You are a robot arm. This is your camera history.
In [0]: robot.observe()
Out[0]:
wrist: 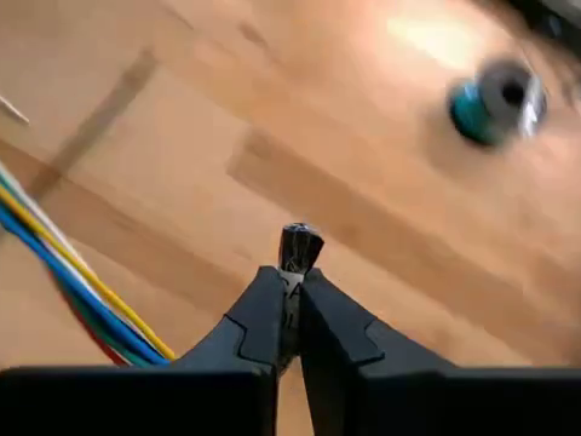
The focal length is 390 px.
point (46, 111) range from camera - 24 centimeters
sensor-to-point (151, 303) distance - 23 centimeters
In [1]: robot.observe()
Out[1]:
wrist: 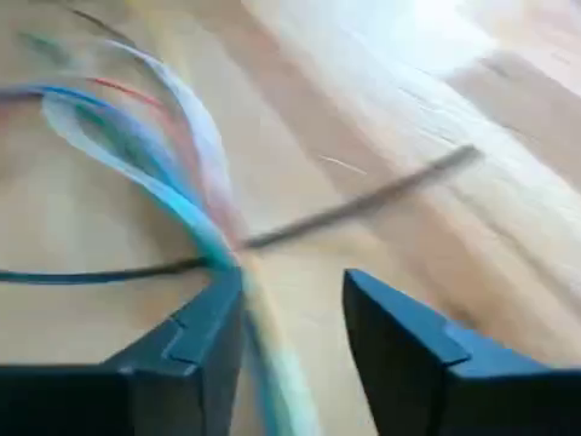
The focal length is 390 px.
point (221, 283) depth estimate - 9 centimeters
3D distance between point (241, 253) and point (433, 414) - 13 centimeters
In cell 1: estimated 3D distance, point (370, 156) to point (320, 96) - 5 centimeters
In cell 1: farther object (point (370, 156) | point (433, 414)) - Point (370, 156)
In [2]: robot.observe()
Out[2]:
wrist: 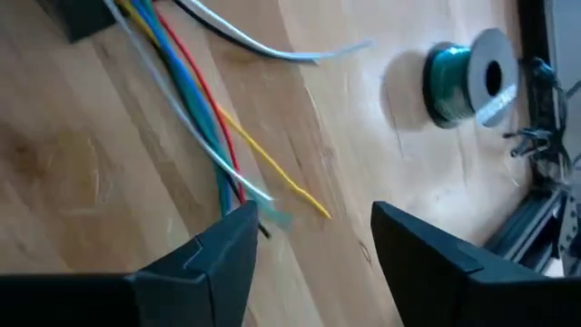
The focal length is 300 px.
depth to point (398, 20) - 20 centimeters
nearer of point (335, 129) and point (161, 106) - Point (161, 106)
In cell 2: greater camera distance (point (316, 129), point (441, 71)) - Point (441, 71)
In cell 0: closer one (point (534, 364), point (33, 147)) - Point (33, 147)
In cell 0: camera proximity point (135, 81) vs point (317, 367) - Point (317, 367)
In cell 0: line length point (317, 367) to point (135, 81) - 25 centimeters
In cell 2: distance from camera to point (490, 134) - 27 centimeters
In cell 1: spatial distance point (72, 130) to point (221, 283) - 19 centimeters
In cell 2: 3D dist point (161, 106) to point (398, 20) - 16 centimeters
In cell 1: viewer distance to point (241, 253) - 18 centimeters
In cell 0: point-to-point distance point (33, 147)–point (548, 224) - 41 centimeters
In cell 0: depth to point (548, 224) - 36 centimeters
